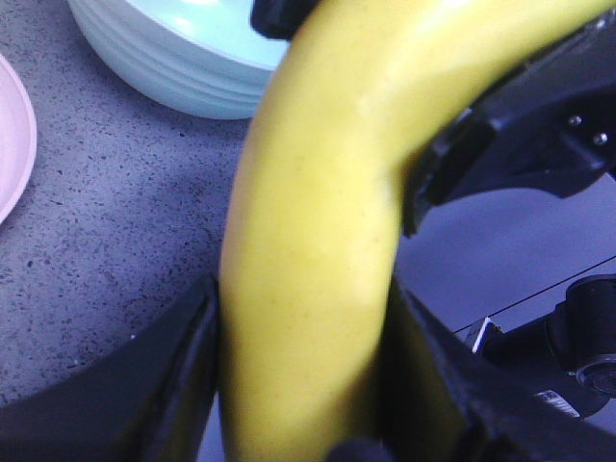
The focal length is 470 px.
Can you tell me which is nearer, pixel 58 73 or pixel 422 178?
pixel 422 178

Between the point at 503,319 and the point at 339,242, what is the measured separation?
1227mm

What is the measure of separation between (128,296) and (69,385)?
0.193 meters

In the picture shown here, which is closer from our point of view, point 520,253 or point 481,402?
point 481,402

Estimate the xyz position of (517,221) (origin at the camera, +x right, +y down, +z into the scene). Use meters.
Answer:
(0.459, 0.027, 1.046)

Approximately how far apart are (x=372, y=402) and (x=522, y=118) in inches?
2.63

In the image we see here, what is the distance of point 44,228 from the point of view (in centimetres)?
25.1

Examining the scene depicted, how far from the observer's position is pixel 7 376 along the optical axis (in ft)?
0.684

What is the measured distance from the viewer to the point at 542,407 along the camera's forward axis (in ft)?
0.232

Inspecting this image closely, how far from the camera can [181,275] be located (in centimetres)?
27.4

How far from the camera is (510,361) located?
48.5cm

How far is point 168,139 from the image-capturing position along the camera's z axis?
32.4 centimetres

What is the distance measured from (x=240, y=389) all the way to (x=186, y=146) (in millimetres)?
250

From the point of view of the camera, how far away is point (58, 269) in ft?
0.799

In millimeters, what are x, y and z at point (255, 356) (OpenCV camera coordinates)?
(-11, 31, 98)

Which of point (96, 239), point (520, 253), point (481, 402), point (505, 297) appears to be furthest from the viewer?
point (505, 297)

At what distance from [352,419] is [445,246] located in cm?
113.5

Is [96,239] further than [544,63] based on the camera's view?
Yes

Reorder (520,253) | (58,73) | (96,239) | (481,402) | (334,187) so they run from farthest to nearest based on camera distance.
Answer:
(520,253), (58,73), (96,239), (334,187), (481,402)

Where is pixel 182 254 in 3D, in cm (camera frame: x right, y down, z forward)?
(-7.5, 2.7, 28.1)

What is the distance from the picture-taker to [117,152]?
0.978 feet

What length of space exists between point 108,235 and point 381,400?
205 millimetres

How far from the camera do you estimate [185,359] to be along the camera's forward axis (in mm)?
84
